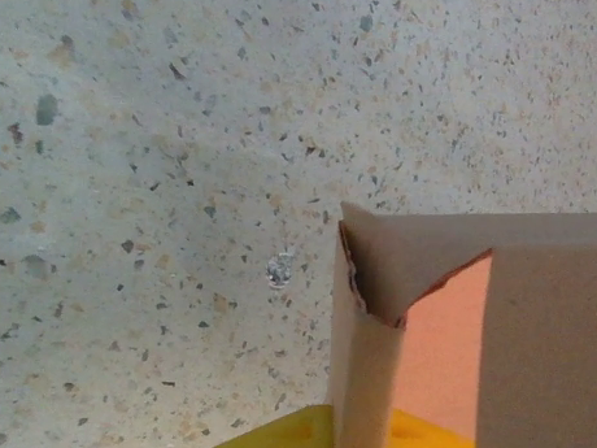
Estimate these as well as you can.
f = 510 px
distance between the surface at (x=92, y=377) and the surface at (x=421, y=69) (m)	0.124
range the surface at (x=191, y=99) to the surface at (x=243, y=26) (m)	0.021
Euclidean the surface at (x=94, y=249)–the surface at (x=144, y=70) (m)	0.037
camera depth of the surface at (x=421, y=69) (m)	0.157
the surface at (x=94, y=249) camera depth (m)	0.103
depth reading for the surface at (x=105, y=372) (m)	0.107
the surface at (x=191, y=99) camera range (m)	0.112
